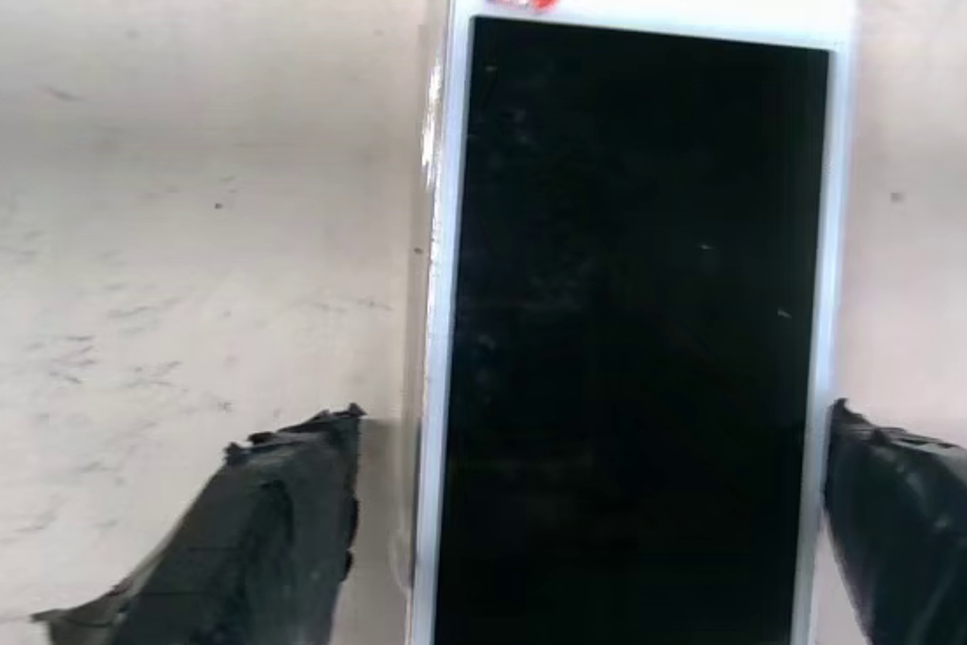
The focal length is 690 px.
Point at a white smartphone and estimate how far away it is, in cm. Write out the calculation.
Location: (640, 183)
Opposite edges: (425, 357), (828, 386)
Size in the image = √((828 - 425)² + (386 - 357)²) = 404 px
Actual size ≈ 5.5 cm
Distance = focal length · actual size / size in the image = 690 · 5.5 / 404 = 9.4 cm
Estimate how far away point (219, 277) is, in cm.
9.9
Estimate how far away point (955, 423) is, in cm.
10.7
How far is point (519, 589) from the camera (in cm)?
9.4
